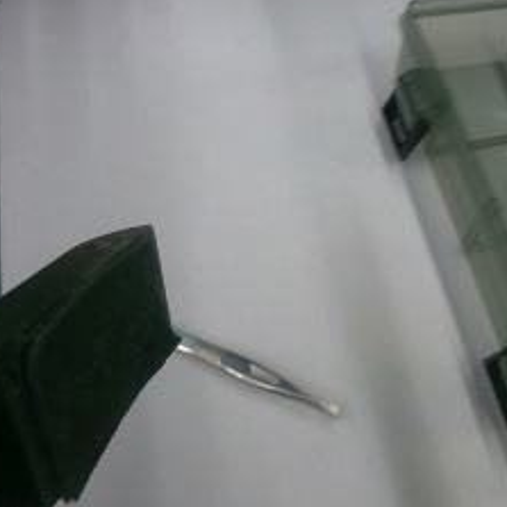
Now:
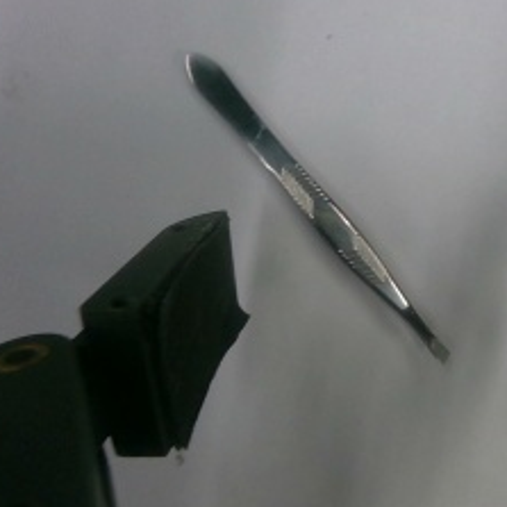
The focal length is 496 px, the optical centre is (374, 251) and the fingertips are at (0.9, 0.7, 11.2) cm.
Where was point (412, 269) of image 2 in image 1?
[298, 369]
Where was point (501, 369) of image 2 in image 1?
[387, 405]
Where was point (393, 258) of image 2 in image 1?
[282, 368]
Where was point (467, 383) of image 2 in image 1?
[364, 424]
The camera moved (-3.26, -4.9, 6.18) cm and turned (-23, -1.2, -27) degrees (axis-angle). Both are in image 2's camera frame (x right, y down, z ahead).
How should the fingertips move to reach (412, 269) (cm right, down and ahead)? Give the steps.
Same point in image 1: (298, 369)
Lens distortion: small
Without the rotation = (298, 369) rotated by (23, 1.2, 27) degrees = (310, 129)
Shift in y = 129 - 269 = -140 px
Pixels from centre = 129 - 251 = -122 px
Depth = (focal length * move down - pixels from centre * move ahead) / shift = (496 * (-4.9) - (-122) * 6.18) / (-140) = (-2430.4 - (-753.96)) / (-140) = -1676.44 / (-140) = 12.0 cm
Right of the camera = (x - centre x) * depth / focal length = (412 - 374) * 12.0 / 496 = 0.9 cm
Down from the camera = (y - centre y) * depth / focal length = (269 - 251) * 12.0 / 496 = 0.4 cm
From the fingertips = (right, down, depth) - fingertips = (0.9, 0.4, 12.0) - (0.9, 0.7, 11.2) = (0.0, -0.3, 0.8) cm
Between the fingers? maybe
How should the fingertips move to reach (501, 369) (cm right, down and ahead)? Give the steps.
Same point in image 1: (387, 405)
Lens distortion: small
Without the rotation = (387, 405) rotated by (23, 1.2, 27) degrees = (373, 200)
Shift in y = 200 - 369 = -169 px
Pixels from centre = 200 - 251 = -51 px
Depth = (focal length * move down - pixels from centre * move ahead) / shift = (496 * (-4.9) - (-51) * 6.18) / (-169) = (-2430.4 - (-315.18)) / (-169) = -2115.22 / (-169) = 12.5 cm
Right of the camera = (x - centre x) * depth / focal length = (501 - 374) * 12.5 / 496 = 3.2 cm
Down from the camera = (y - centre y) * depth / focal length = (369 - 251) * 12.5 / 496 = 3.0 cm
From the fingertips = (right, down, depth) - fingertips = (3.2, 3.0, 12.5) - (0.9, 0.7, 11.2) = (2.3, 2.3, 1.3) cm
Between the fingers? no
